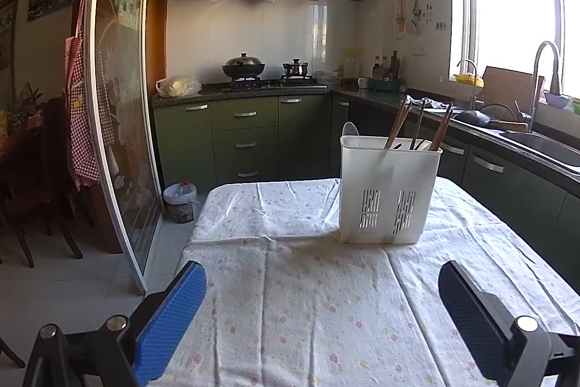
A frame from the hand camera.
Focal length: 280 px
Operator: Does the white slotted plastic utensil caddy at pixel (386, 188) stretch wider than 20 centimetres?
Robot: no
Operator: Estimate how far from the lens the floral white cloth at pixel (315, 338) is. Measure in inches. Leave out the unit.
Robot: 10.8
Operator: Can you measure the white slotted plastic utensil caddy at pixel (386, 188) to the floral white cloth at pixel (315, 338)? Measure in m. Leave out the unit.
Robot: 0.223
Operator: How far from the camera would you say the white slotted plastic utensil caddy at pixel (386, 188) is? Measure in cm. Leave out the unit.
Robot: 39.4
